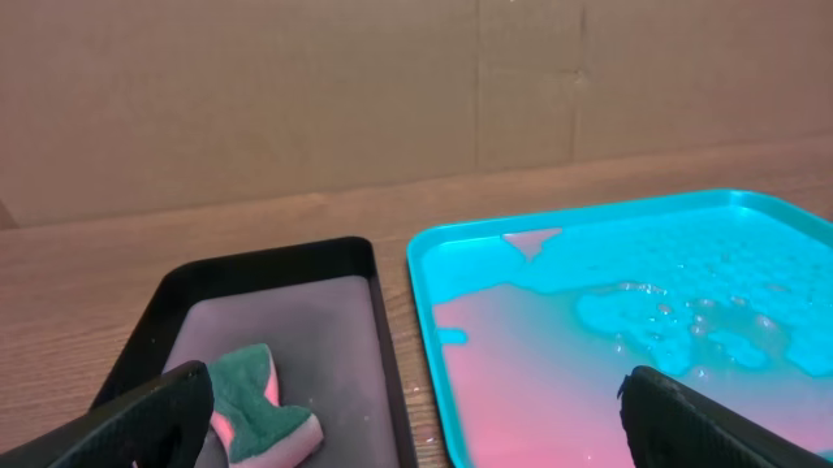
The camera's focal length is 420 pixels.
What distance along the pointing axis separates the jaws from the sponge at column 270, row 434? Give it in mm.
93 mm
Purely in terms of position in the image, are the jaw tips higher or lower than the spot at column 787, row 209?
Lower
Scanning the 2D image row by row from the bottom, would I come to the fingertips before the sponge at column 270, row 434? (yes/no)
No
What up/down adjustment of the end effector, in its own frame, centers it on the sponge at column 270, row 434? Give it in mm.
134 mm down
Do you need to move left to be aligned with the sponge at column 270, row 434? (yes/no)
Yes
